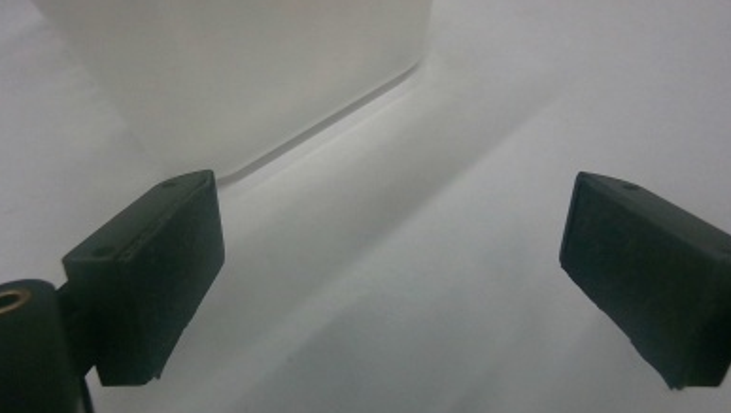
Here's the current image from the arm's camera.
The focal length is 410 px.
Question: What's the range from the camera to the surface at (609, 2) in mm? Just the number.
Answer: 235

Question: How far does the surface at (652, 336) lie from the point of view of this shot in mm? Just the number.
Answer: 74

Question: Guess how far the surface at (654, 293) is from the lens. Report lengths in mm. Just the number.
Answer: 72

Question: Which of these two is further from the camera: the surface at (102, 136), the surface at (288, 357)?
Answer: surface at (102, 136)

Question: distance camera the surface at (263, 400)
Report lengths in mm. Just the number.
Answer: 111

